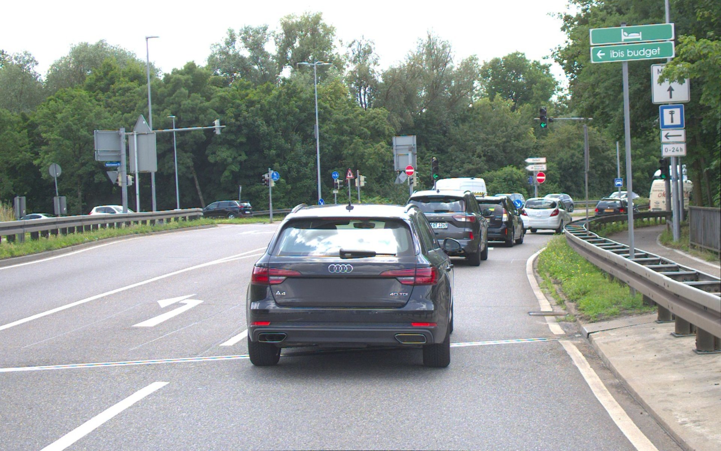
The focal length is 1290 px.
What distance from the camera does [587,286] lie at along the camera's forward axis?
1843 cm

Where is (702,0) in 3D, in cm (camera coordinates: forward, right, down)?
(3304, 883, -561)

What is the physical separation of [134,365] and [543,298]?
8.93 metres

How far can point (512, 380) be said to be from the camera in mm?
10920

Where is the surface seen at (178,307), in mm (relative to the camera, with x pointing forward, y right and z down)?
(17593, -2453, 1182)

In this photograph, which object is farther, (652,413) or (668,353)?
(668,353)

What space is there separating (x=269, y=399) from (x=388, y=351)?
1.02 meters

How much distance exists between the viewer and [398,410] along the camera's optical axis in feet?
30.3

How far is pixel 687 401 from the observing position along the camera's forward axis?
924 centimetres

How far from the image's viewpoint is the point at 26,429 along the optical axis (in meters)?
8.43

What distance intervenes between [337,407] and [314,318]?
1.09 meters

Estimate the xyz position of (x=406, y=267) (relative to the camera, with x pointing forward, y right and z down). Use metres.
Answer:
(10.28, 0.39, 0.37)

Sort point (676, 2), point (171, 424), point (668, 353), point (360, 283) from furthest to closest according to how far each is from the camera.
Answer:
point (676, 2) > point (668, 353) > point (360, 283) > point (171, 424)

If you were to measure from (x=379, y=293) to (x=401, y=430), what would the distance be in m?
1.91

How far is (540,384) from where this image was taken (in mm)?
10573

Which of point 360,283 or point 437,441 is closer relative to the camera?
point 437,441

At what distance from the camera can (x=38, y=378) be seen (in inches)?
429

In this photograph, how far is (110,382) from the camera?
1070cm

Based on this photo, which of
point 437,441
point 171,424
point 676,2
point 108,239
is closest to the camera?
point 437,441

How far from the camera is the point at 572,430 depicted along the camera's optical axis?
329 inches

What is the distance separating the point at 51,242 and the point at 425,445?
85.0 feet

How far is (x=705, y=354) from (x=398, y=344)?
2921 millimetres

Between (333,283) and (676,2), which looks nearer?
(333,283)
